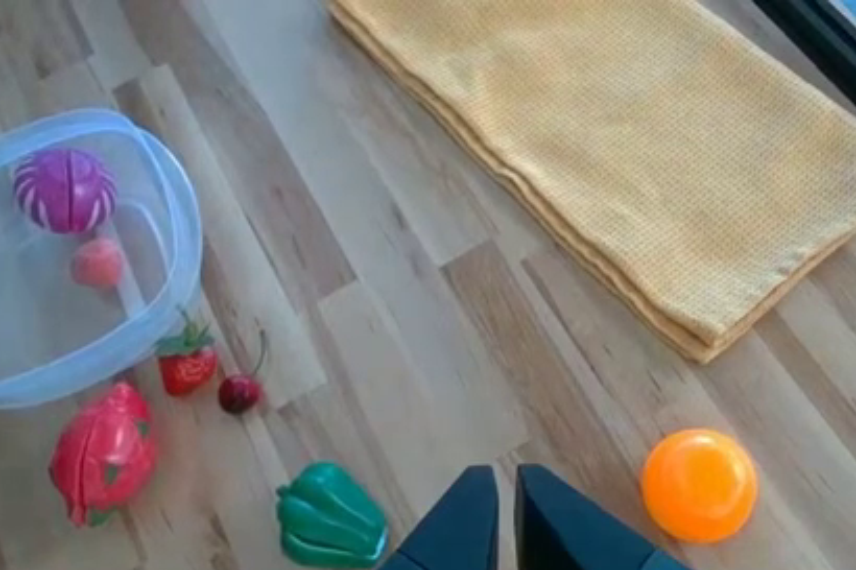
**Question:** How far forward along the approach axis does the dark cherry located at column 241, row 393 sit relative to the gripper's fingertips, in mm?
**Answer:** 268 millimeters

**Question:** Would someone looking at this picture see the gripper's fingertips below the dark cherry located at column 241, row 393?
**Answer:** yes

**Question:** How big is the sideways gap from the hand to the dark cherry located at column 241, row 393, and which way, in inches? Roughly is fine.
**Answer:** 5 inches left

